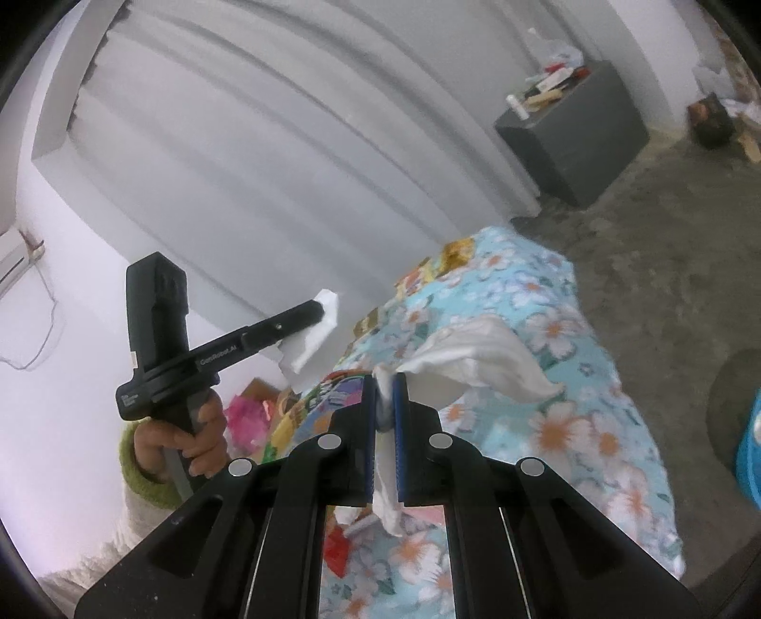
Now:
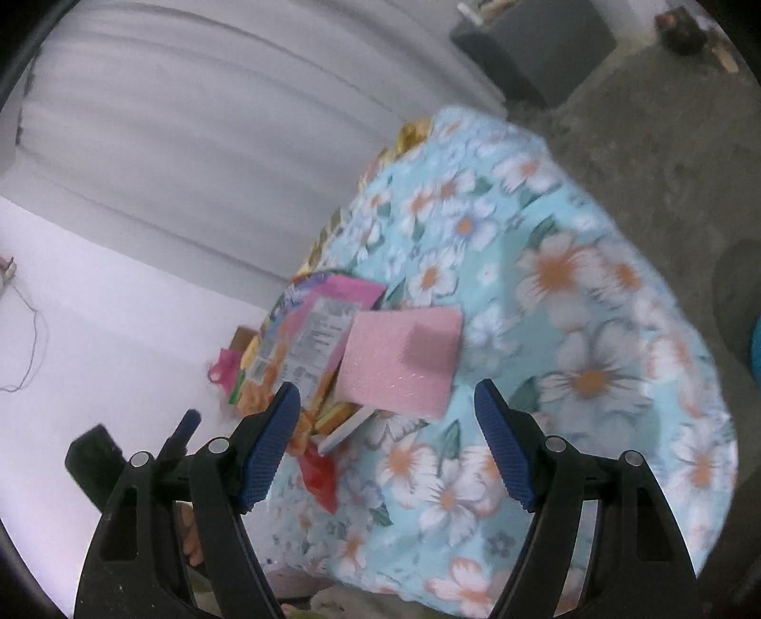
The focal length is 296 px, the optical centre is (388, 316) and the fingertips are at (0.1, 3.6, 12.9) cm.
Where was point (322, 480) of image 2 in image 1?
[337, 552]
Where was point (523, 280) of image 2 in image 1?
[529, 435]
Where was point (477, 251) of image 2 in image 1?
[497, 401]
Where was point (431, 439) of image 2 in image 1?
[438, 539]
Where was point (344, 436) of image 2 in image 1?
[367, 525]
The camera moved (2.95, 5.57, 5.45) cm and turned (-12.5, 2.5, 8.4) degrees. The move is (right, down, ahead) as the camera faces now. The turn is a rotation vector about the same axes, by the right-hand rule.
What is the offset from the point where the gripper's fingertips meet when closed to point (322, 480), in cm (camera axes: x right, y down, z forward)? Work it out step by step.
In image 1: (337, 552)
Lens distortion: too large to triangulate
Estimated depth ≈ 25.8 cm
Right of the camera ≈ -6.7 cm
Down from the camera ≈ 16.5 cm
From the fingertips = (right, down, depth) - fingertips = (-6.7, 16.5, 25.8) - (0.1, 3.6, 12.9) = (-6.8, 12.9, 12.9) cm
Would closing now pinch that exact spot? no
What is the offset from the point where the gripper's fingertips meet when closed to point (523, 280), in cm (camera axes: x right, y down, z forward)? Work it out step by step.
In image 1: (529, 435)
Lens distortion: too large to triangulate
Estimated depth ≈ 17.0 cm
Right of the camera ≈ 8.4 cm
Down from the camera ≈ -2.3 cm
From the fingertips = (right, down, depth) - fingertips = (8.4, -2.3, 17.0) - (0.1, 3.6, 12.9) = (8.3, -5.9, 4.1) cm
Would closing now pinch that exact spot? no
